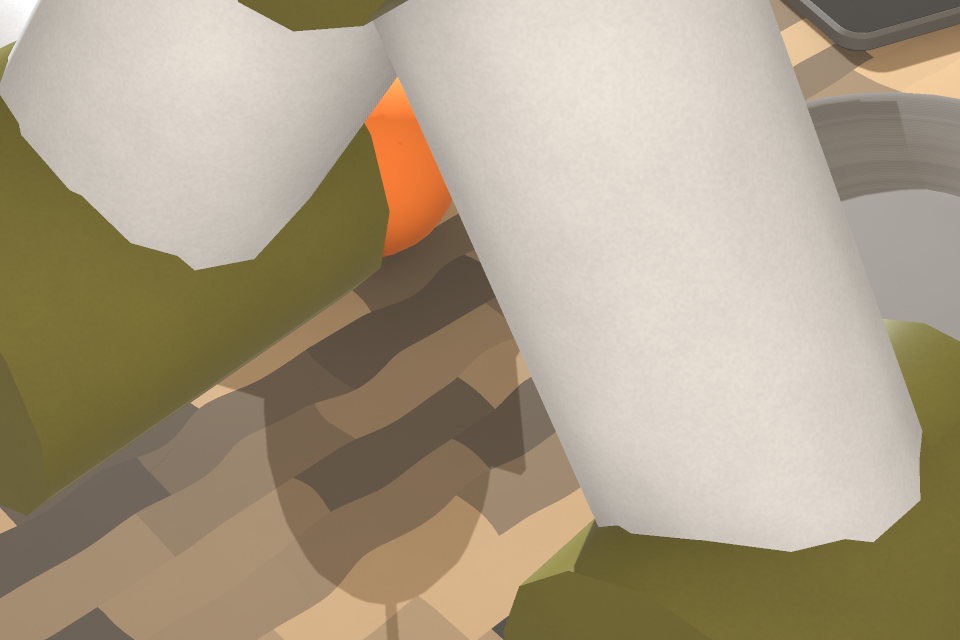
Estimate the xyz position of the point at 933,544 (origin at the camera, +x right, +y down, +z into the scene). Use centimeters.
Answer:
(7.8, 3.9, 27.4)

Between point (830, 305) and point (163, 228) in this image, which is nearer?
point (830, 305)

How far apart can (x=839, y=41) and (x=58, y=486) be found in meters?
0.406

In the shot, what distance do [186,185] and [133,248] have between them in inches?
0.69

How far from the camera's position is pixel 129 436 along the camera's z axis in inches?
11.98

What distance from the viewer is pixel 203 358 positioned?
1.007ft

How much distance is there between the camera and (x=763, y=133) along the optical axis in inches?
9.89

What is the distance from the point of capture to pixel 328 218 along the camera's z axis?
0.316 metres

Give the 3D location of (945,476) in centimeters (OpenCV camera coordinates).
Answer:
(8.2, 2.8, 28.2)

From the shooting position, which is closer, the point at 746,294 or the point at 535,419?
the point at 746,294

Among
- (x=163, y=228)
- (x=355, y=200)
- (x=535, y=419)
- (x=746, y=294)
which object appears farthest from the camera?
(x=535, y=419)

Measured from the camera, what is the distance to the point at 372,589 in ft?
1.396

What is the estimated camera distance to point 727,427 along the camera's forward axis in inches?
10.21

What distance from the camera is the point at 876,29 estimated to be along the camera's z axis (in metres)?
0.607

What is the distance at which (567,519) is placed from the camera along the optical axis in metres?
0.442

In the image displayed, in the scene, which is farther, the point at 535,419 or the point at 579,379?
the point at 535,419

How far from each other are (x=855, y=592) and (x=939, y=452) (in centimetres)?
3.5

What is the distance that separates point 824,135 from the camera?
1.797 feet

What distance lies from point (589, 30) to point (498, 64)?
1.5 cm

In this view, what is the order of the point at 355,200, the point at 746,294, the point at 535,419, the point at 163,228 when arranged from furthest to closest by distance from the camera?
the point at 535,419, the point at 355,200, the point at 163,228, the point at 746,294

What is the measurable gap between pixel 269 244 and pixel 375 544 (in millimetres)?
151

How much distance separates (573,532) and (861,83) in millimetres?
245

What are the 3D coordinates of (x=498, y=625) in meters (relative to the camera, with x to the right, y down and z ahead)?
(0.005, 0.080, 0.416)
